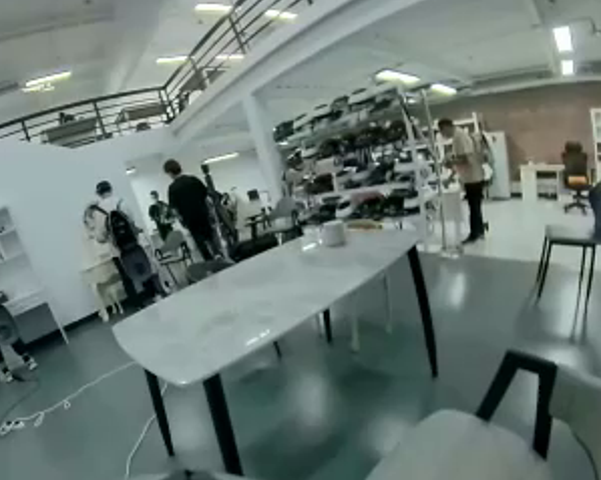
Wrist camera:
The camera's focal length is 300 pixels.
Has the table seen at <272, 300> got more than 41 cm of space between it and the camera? yes
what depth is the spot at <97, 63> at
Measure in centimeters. Its depth is about 576.7 cm.
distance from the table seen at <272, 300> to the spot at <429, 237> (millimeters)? About 3067 mm, straight-line.
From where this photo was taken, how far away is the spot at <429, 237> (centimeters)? About 350.1 cm from the camera.
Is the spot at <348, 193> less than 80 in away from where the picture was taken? no
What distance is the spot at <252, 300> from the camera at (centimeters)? Roughly 85.9 cm.
